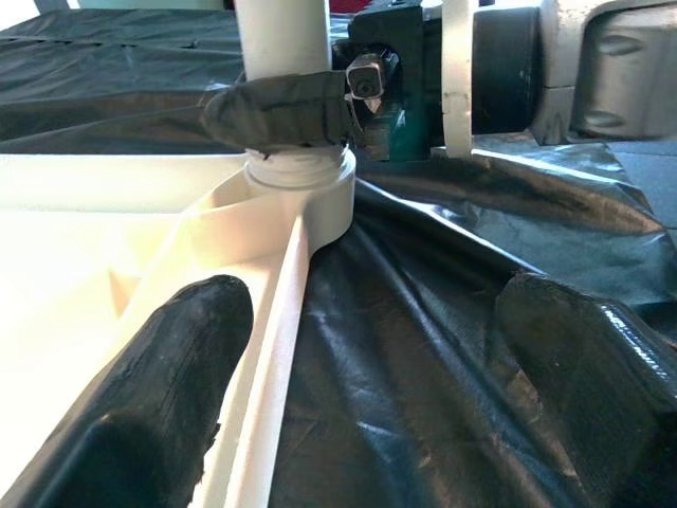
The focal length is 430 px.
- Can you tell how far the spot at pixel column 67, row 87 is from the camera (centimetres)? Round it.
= 35
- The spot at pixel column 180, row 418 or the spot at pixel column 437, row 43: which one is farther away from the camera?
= spot at pixel column 437, row 43
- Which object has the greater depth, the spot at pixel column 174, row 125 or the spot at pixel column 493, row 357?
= spot at pixel column 174, row 125
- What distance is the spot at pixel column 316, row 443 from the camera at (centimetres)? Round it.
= 14
